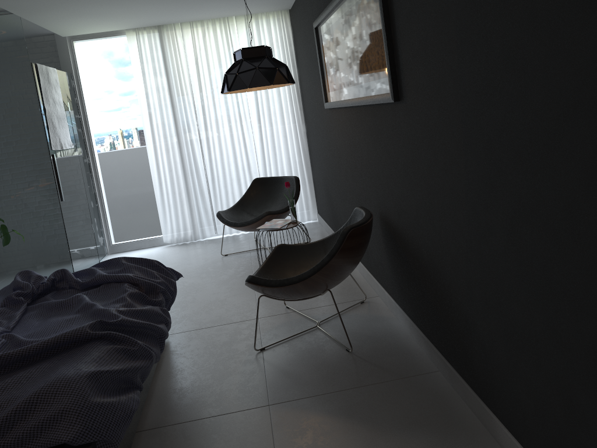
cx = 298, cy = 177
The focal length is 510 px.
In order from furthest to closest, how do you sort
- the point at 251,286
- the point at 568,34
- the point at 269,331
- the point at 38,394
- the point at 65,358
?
the point at 269,331 → the point at 251,286 → the point at 65,358 → the point at 38,394 → the point at 568,34

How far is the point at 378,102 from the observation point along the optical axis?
279cm

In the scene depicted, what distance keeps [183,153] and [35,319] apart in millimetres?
3498

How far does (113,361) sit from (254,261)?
112 inches

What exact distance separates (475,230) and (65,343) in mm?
1722

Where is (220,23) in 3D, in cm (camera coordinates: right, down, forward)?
(-88, -174, 580)

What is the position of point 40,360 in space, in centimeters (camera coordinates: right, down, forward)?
(-106, 74, 211)

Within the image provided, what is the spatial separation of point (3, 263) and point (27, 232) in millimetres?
367

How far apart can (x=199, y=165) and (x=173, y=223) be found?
29.1 inches

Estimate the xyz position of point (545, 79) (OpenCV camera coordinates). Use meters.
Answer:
(0.65, -0.26, 1.35)

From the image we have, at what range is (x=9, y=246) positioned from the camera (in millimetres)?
4725

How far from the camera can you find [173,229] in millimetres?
6023

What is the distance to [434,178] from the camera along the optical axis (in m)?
2.24

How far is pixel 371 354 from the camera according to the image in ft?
9.18

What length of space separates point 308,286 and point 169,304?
784 mm

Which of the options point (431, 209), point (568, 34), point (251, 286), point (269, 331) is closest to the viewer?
point (568, 34)

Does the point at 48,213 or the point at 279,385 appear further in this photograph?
the point at 48,213

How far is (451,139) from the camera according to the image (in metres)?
1.99

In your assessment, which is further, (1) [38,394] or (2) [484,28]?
(1) [38,394]

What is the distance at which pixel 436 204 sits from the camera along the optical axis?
226cm

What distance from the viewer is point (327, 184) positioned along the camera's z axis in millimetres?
5112

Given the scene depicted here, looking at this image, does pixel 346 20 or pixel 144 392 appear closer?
pixel 144 392

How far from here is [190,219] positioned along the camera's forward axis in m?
6.02
